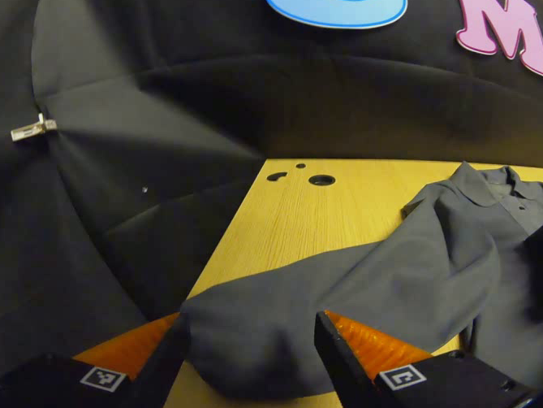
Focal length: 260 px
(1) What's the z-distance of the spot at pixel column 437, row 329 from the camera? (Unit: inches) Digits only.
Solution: 6.9
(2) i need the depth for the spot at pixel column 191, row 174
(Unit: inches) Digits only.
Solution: 22.6
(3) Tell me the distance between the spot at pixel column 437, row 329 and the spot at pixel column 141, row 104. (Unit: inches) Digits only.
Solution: 25.5
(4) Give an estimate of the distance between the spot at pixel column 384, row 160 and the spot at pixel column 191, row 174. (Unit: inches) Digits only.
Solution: 17.9
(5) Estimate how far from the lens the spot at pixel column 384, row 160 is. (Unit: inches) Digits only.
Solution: 22.5
